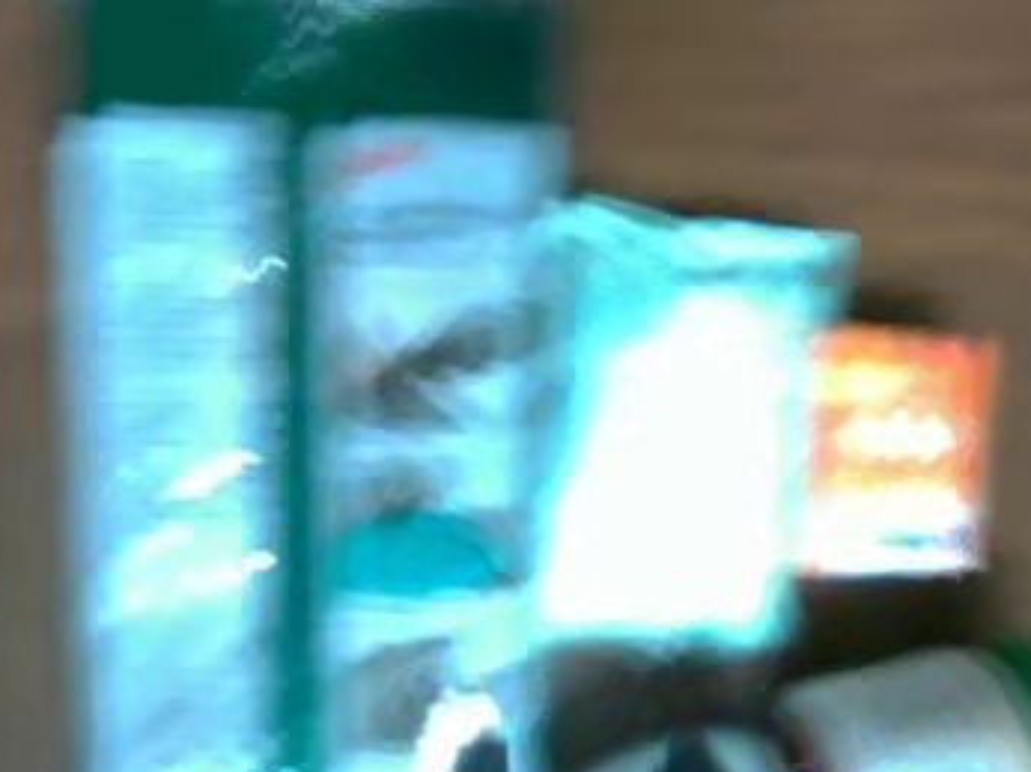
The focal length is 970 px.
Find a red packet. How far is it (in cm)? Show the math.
Pixel: (904, 380)
Endpoints: (890, 573), (908, 333)
Apparent span = sqrt((908 - 890)**2 + (573 - 333)**2) = 241 px
True span ~ 7.3 cm
Depth = focal length * true span / apparent span = 970 * 7.3 / 241 = 29.4 cm
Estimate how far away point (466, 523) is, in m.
0.282
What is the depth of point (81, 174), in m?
0.269
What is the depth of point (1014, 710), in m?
0.275
